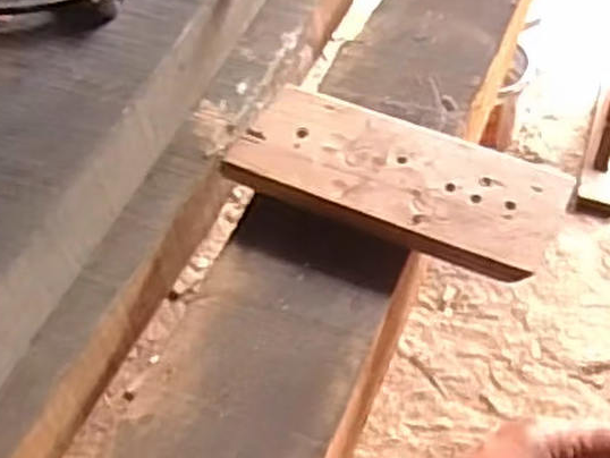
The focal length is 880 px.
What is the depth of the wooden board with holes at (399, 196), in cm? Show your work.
Endpoints: (246, 130), (558, 234)
Actual size ≈ 25.3 cm
Size in pixels = √((558 − 246)² + (234 − 130)²) = 329 px
Depth = focal length × actual size / size in pixels = 880 × 25.3 / 329 = 67.7 cm
